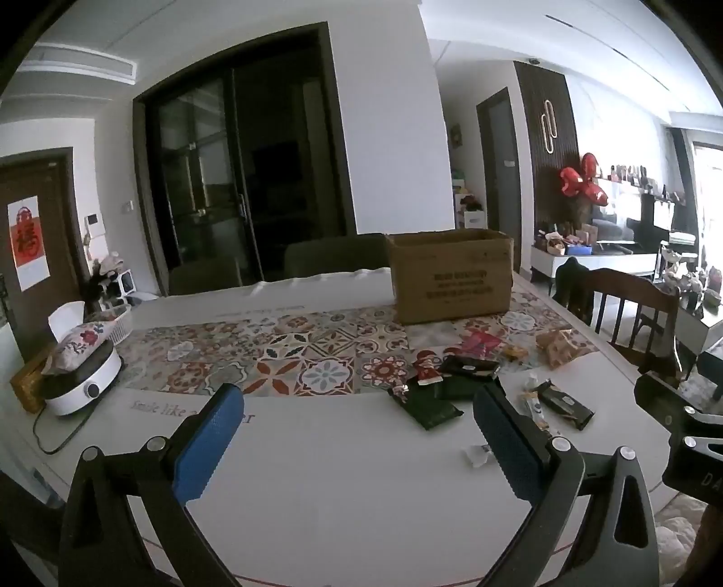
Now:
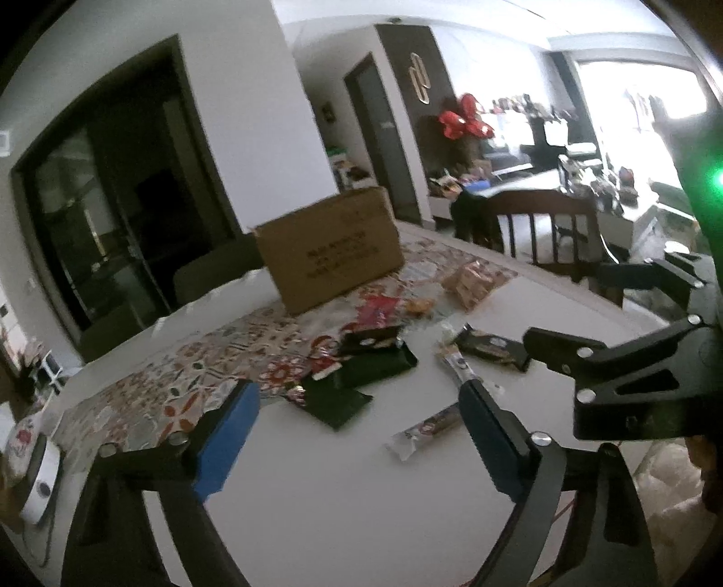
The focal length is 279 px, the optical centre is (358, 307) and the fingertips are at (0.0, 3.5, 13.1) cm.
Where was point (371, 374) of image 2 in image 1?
[465, 394]
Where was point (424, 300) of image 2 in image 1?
[520, 348]
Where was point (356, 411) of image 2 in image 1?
[446, 419]
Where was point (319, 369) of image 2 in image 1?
[424, 377]
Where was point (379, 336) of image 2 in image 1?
[479, 366]
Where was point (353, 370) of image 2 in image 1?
[451, 387]
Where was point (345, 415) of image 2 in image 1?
[436, 420]
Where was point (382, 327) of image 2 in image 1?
[483, 359]
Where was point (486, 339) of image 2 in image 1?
[560, 395]
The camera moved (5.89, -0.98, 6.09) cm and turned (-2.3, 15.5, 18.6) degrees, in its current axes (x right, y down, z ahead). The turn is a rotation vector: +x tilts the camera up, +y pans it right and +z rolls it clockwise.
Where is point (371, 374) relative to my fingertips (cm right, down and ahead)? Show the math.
In image 1: (465, 394)
Lens distortion: too large to triangulate
Depth ≈ 29.5 cm
Right of the camera = (x - centre x) · depth / focal length = (371 - 358) · 29.5 / 279 = 1.4 cm
Down from the camera = (y - centre y) · depth / focal length = (374 - 307) · 29.5 / 279 = 7.1 cm
From the fingertips = (right, down, depth) - fingertips = (1.4, 7.1, 29.5) - (0.0, 3.5, 13.1) = (1.4, 3.6, 16.4) cm
Between the fingers? no
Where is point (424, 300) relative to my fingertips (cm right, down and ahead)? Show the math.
In image 1: (520, 348)
Lens distortion: too large to triangulate
Depth ≈ 37.2 cm
Right of the camera ≈ 9.0 cm
Down from the camera ≈ -0.9 cm
From the fingertips = (right, down, depth) - fingertips = (9.0, -0.9, 37.2) - (0.0, 3.5, 13.1) = (9.0, -4.4, 24.1) cm
Between the fingers? no
